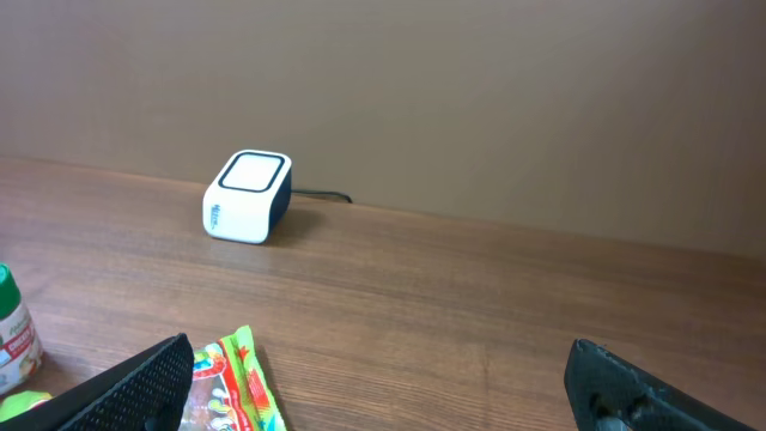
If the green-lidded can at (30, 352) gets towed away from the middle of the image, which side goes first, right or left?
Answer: left
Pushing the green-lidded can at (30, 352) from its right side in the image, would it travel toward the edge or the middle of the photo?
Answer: the edge
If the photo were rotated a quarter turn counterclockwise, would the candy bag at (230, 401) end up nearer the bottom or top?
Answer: bottom
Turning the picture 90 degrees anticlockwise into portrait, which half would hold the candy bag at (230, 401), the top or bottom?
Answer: bottom
